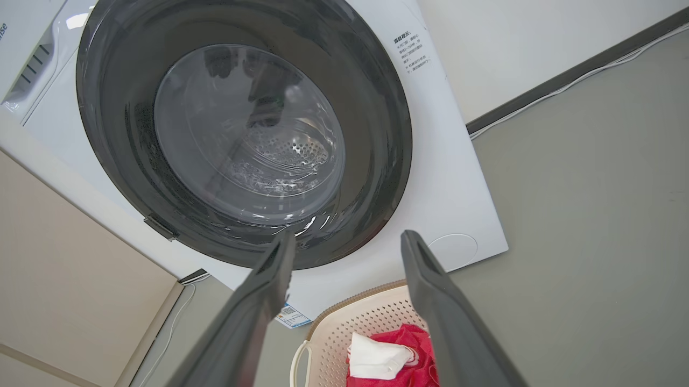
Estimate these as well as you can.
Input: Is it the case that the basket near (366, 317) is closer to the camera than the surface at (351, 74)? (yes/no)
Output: No.
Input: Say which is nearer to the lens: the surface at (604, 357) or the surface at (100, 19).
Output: the surface at (100, 19)
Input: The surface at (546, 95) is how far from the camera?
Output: That's 773 millimetres.
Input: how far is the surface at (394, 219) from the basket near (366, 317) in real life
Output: Estimated: 218 millimetres.
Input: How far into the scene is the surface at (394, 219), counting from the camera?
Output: Roughly 494 millimetres from the viewpoint.
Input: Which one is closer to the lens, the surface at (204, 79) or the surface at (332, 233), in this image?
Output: The surface at (204, 79), by the look of it.
